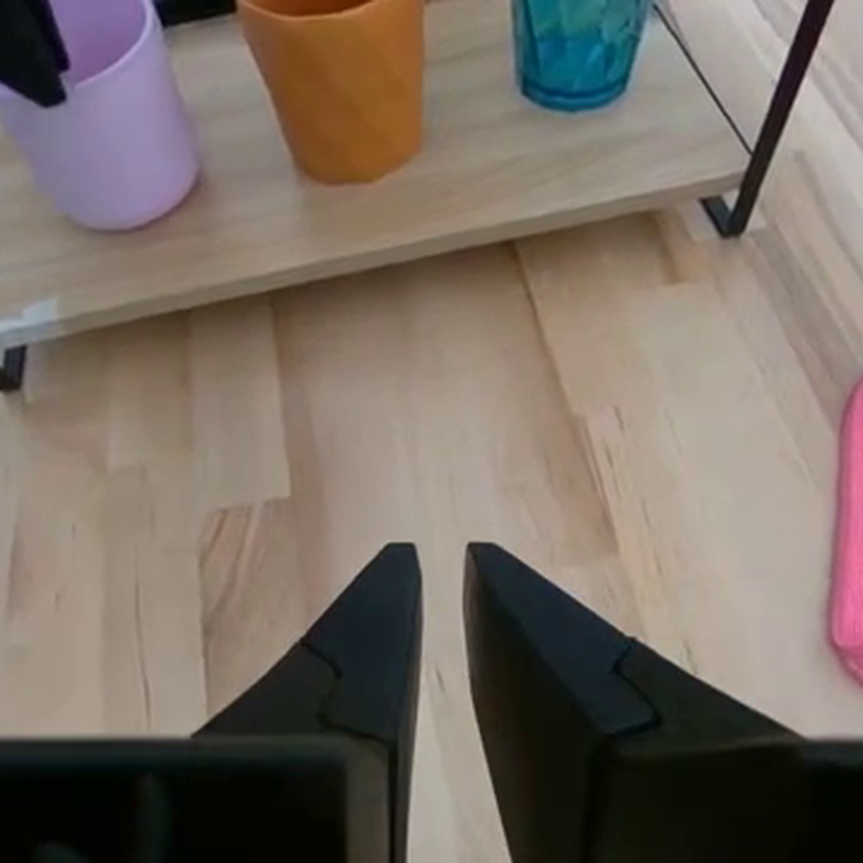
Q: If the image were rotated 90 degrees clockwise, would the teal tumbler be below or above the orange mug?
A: below
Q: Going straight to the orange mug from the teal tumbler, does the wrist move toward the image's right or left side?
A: left
